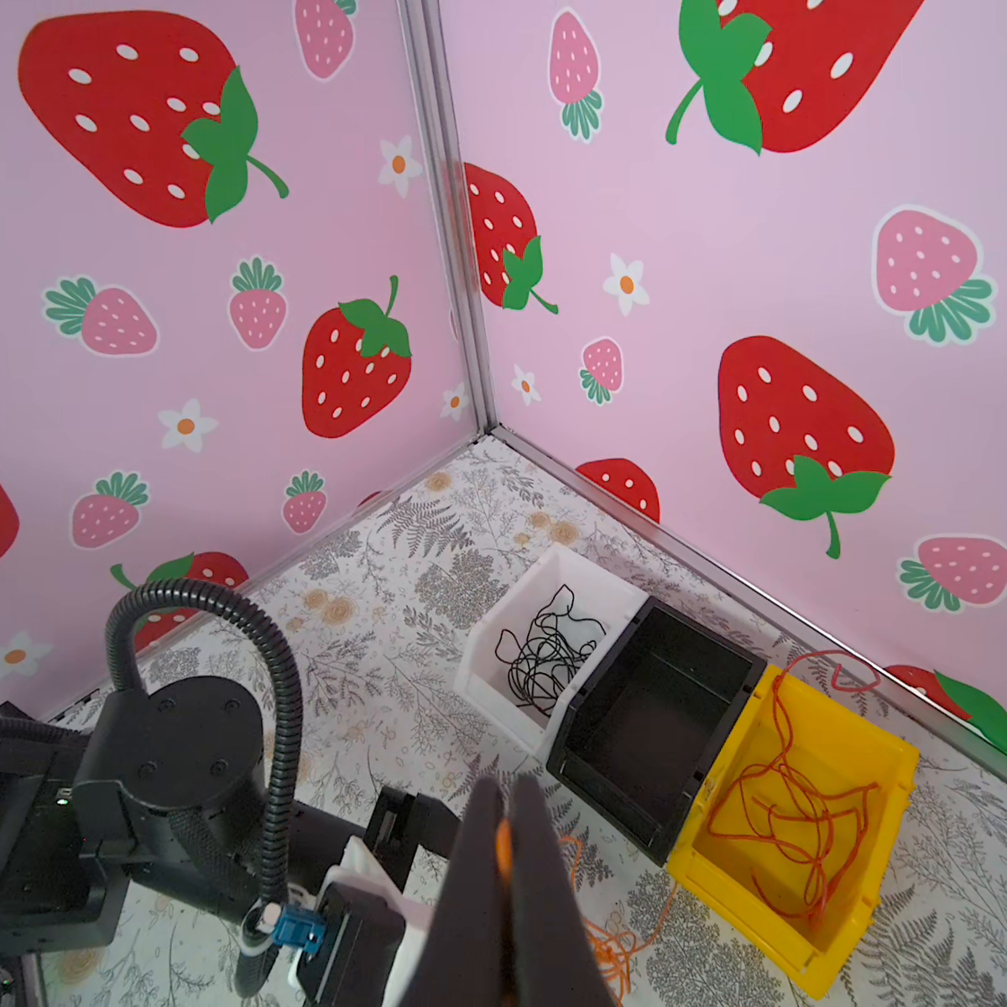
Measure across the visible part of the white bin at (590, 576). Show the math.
True size ≈ 18.7 cm
Edges: (491, 723), (591, 562)
Apparent size = sqrt((591 - 491)^2 + (723 - 562)^2) = 190 px
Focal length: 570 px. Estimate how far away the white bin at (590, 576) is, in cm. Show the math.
Depth = focal length * true size / apparent size = 570 * 18.7 / 190 = 56.1 cm
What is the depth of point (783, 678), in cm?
48.8
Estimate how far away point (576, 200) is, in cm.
61.0
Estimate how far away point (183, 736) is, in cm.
24.5
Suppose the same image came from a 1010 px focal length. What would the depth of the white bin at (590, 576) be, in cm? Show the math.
Depth = focal length * true size / apparent size = 1010 * 18.7 / 190 = 99.4 cm
